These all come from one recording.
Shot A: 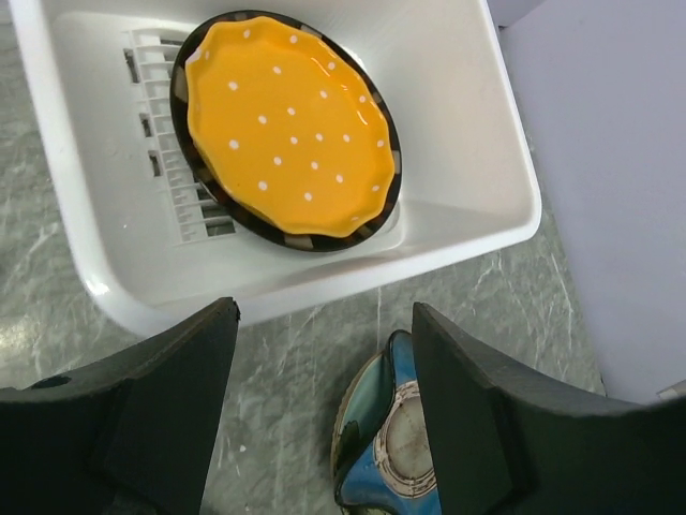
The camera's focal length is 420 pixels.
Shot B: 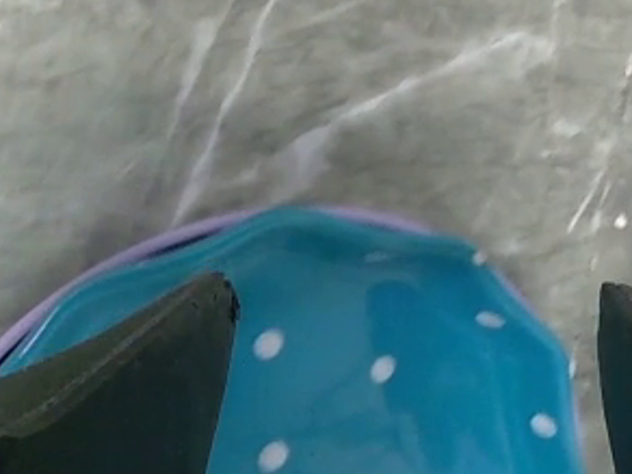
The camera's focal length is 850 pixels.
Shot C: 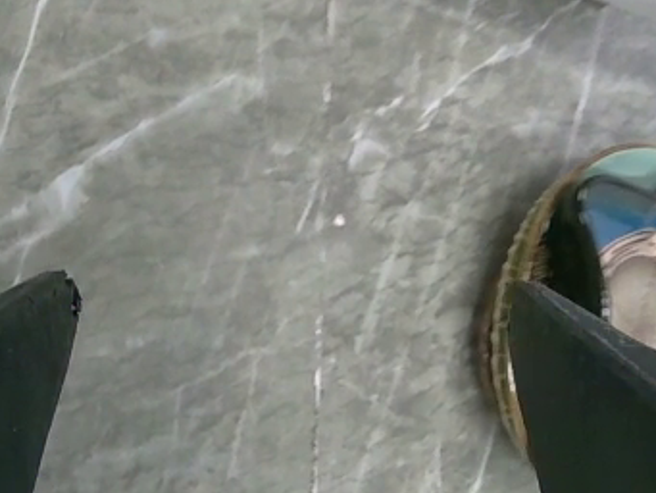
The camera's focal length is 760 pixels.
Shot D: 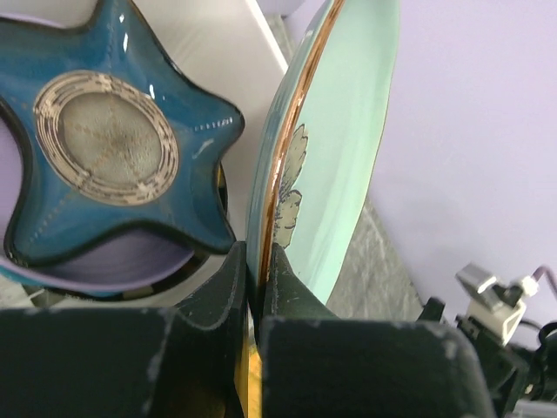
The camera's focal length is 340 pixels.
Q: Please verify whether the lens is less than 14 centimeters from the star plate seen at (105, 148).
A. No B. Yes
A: A
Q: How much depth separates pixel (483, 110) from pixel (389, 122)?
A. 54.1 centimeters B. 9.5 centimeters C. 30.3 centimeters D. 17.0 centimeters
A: B
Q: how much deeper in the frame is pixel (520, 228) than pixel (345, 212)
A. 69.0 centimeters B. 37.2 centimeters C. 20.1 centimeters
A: B
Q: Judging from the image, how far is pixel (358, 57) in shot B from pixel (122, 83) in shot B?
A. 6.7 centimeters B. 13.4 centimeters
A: A
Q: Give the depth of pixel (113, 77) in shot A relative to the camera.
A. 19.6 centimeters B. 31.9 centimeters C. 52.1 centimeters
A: B
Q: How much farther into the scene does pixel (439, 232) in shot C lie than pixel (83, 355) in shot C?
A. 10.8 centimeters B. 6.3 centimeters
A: A
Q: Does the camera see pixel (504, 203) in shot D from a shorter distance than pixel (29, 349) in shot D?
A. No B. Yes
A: A
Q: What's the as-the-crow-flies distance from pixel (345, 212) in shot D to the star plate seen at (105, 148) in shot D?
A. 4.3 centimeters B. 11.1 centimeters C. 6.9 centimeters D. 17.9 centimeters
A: D
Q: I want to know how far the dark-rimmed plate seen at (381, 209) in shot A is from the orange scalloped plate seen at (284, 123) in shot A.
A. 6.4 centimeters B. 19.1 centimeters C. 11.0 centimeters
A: C
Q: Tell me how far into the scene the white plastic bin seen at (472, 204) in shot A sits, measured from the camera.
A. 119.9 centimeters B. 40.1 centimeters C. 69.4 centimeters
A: B
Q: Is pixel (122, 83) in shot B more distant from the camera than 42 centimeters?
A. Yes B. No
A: B
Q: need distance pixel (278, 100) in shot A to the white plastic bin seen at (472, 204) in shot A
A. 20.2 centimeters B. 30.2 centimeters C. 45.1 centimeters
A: A
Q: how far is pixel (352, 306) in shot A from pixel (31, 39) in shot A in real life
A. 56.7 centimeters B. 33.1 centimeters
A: B
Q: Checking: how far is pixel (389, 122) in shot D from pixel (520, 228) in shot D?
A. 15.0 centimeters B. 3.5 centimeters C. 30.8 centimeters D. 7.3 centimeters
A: C
